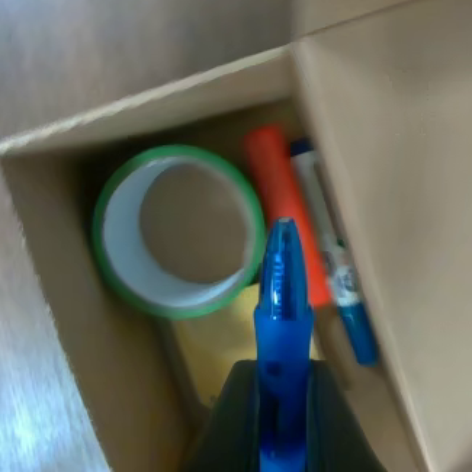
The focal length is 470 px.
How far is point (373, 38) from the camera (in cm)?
18.0
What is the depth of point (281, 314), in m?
0.082
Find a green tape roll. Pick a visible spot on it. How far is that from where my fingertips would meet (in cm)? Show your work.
Where the fingertips would meet: pixel (285, 382), depth ≈ 9.5 cm
Green tape roll: pixel (176, 298), depth ≈ 25.7 cm
Ahead = object depth - fingertip depth = 25.7 - 9.5 = 16.2 cm
Right of the fingertips ≈ -6.0 cm
Down from the fingertips ≈ 1.4 cm
Straight-line distance = √(ahead² + right² + down²) = √(16.2² + (-6.0)² + 1.4²) = 17.3 cm
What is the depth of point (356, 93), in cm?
18.1
